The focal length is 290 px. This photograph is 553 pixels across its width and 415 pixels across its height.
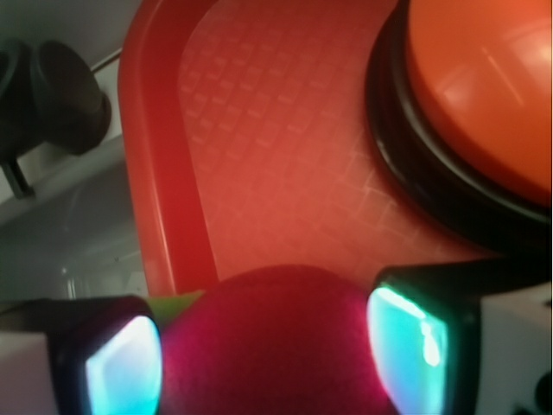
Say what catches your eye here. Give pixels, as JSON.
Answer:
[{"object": "fruit", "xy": [276, 347]}, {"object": "orange button", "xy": [484, 86]}]

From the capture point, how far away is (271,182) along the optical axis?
0.09 meters

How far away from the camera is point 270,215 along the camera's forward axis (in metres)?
0.09

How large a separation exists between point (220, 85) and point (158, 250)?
0.06 metres

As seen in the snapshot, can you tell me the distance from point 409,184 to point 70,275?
0.694 feet

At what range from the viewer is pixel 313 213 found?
8.6cm

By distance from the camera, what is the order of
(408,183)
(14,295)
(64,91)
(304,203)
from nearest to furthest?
(408,183), (304,203), (64,91), (14,295)

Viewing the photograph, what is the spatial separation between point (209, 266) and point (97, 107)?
9.2 centimetres

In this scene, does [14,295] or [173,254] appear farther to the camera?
[14,295]

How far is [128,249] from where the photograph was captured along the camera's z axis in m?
0.18

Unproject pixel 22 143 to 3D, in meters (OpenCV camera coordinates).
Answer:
(-0.104, -0.030, 0.115)

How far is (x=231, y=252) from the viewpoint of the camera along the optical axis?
0.09m

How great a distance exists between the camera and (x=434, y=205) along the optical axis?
64 mm

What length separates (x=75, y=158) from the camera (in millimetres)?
137

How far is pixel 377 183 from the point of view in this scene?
0.08 metres

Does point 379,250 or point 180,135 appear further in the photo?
point 180,135

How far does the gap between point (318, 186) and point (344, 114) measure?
0.078ft

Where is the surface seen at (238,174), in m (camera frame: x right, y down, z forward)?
(-0.008, -0.013, 0.096)
